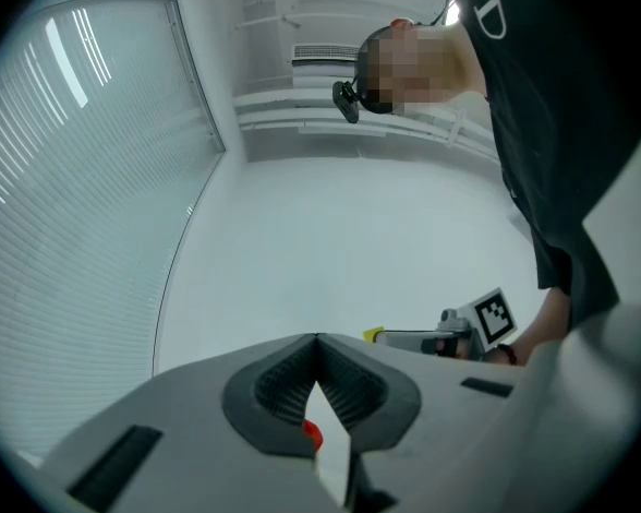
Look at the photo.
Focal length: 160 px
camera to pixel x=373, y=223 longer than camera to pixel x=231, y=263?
Yes
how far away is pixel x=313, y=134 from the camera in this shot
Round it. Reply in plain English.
Relative to the camera, pixel x=313, y=134 sits at a depth of 1.58 m.
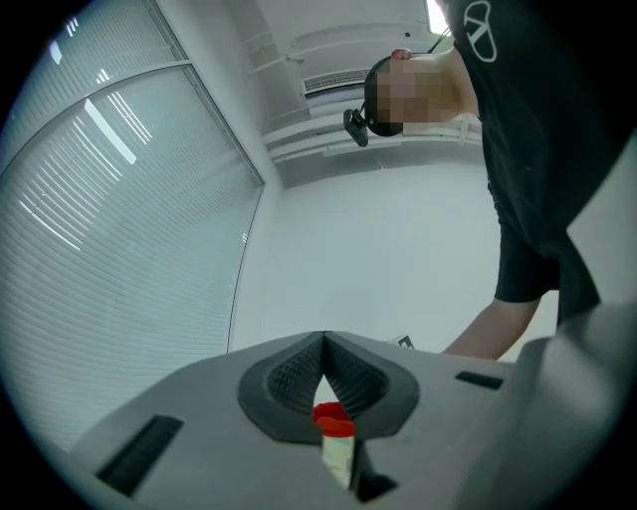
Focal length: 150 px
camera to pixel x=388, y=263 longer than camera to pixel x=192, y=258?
Yes
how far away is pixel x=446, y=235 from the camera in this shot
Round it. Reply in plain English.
Relative to the camera, pixel x=446, y=235 sits at a depth of 0.88 m.
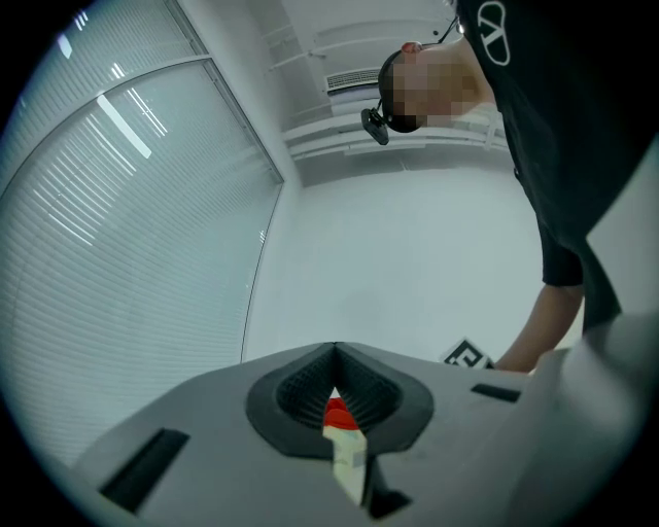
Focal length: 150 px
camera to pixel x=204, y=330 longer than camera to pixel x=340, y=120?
No
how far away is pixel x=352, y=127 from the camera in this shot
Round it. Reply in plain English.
Relative to the camera, pixel x=352, y=127 sits at a depth of 1.14 m.
